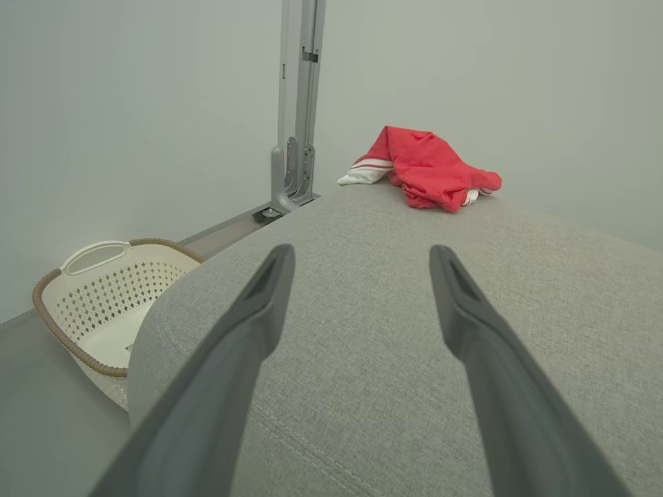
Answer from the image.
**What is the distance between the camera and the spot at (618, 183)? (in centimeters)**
The distance from the camera to the spot at (618, 183) is 67.5 centimeters.

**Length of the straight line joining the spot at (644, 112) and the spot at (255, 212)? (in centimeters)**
As the crow flies, the spot at (644, 112) to the spot at (255, 212) is 94.4 centimeters.

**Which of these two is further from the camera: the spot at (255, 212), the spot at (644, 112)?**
Measured from the camera, the farther of the spot at (255, 212) and the spot at (644, 112) is the spot at (255, 212).

